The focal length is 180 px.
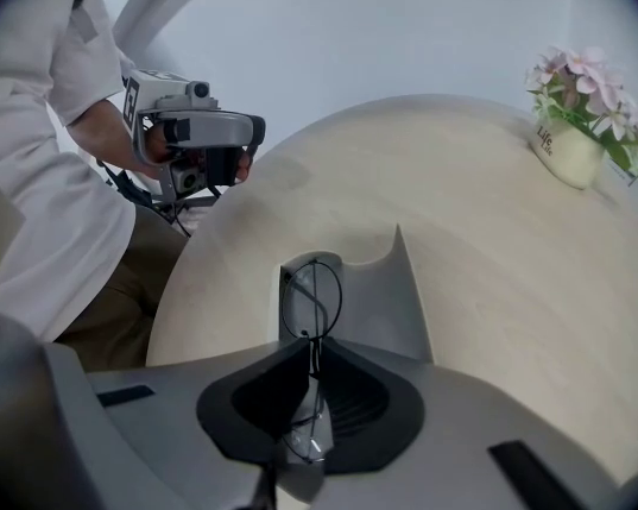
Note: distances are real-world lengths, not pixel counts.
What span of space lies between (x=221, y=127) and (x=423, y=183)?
0.200 metres

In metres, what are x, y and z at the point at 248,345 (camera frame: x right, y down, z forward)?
(-0.057, 0.074, 0.133)

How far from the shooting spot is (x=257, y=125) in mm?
122

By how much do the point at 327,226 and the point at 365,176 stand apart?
82 millimetres

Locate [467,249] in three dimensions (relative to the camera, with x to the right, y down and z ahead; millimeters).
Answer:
(122, -4, 123)

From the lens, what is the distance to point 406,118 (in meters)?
0.255

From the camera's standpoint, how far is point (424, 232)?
5.57 inches

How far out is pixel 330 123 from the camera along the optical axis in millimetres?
312

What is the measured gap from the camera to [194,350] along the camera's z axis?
14.0 cm

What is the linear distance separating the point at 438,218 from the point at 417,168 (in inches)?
3.08

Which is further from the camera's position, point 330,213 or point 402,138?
point 402,138

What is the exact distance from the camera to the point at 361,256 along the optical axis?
147 mm

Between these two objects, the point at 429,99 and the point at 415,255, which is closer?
the point at 415,255

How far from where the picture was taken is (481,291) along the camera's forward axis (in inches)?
4.13

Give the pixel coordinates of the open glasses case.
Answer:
[384, 307]

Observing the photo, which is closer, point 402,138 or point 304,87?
point 402,138

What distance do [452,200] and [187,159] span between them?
296mm

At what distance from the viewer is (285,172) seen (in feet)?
0.803
